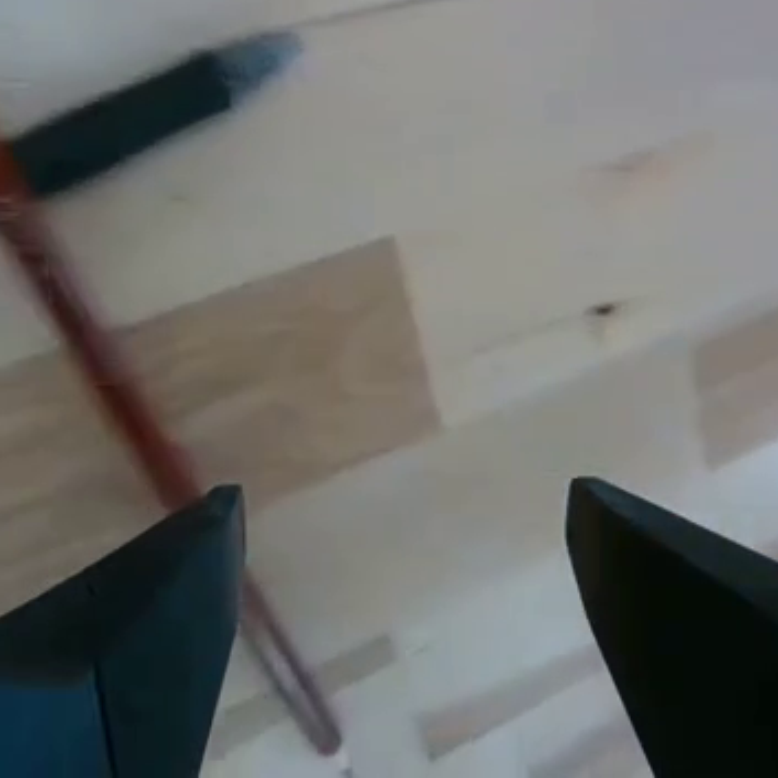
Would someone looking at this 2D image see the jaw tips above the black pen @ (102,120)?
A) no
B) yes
A

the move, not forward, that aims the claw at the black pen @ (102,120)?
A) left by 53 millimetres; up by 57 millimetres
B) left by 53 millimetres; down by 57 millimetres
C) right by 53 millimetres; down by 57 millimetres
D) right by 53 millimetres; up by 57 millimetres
A

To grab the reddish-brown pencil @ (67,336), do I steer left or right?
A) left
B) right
A

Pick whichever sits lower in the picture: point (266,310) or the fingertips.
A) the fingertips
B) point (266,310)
A

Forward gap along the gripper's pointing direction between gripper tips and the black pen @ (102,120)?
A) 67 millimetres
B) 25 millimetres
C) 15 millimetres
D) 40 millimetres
D

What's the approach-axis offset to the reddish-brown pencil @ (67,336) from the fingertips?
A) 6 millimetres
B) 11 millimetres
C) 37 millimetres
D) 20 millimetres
C

